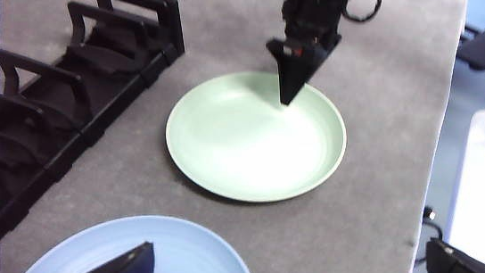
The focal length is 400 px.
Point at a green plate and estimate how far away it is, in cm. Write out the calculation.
Position in the image: (250, 148)
Edges: (166, 136), (345, 136)
Size in pixels = 345 - 166 = 179 px
Physical size ≈ 20.2 cm
Depth = focal length × physical size / size in pixels = 400 × 20.2 / 179 = 45.1 cm
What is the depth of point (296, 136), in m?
0.48
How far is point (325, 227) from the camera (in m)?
0.41
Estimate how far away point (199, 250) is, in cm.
36.7
